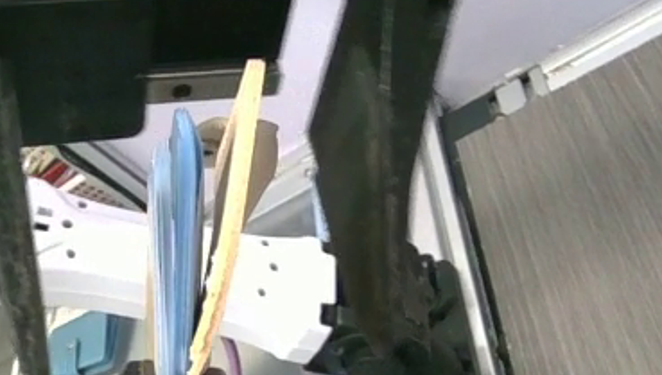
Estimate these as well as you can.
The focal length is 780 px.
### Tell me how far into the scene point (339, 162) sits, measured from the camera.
0.201 m

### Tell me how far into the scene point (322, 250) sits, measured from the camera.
0.477 m

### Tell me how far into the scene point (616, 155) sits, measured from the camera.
0.592 m

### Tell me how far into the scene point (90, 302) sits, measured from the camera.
0.426 m

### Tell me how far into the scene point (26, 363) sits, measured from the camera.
0.159 m

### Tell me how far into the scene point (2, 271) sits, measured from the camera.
0.154 m

